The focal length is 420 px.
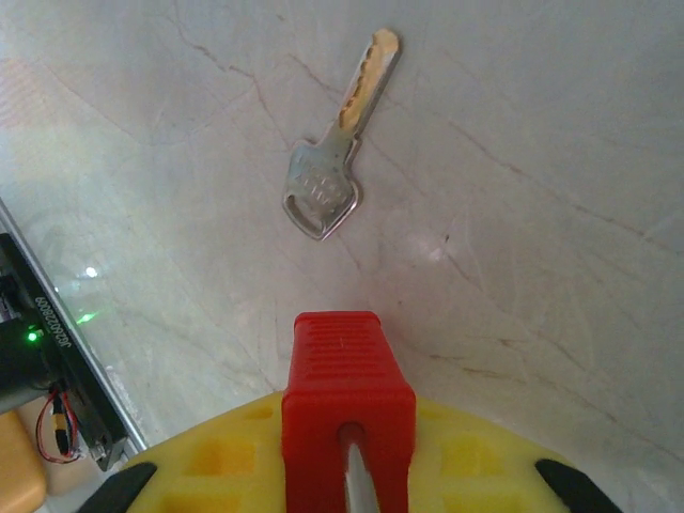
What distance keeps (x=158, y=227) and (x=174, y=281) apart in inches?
0.92

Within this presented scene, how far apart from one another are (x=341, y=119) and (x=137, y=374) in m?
0.202

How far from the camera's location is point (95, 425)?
0.292 meters

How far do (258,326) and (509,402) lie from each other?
0.084m

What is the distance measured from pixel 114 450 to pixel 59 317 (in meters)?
0.103

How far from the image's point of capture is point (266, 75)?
11.0 cm

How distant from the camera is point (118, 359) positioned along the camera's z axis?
0.248 m

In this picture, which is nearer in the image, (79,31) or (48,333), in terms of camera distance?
(79,31)

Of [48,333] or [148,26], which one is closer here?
[148,26]

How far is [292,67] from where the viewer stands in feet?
0.339

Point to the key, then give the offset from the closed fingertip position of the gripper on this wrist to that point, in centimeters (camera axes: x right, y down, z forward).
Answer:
(333,159), offset (-0.2, -5.9, 0.9)

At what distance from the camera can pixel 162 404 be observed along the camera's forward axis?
0.729ft

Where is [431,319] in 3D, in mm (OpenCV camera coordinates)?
(22, 14, 98)

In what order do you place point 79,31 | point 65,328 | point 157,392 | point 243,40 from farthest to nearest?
1. point 65,328
2. point 157,392
3. point 79,31
4. point 243,40

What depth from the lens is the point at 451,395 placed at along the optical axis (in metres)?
0.101

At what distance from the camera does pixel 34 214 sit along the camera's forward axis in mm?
274

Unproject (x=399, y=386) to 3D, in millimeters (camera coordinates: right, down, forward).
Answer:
(10, 20, 67)

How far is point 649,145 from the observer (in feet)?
0.209

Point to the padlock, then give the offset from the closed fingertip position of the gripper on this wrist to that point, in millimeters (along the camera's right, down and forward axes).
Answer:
(347, 390), offset (0, -14, -27)
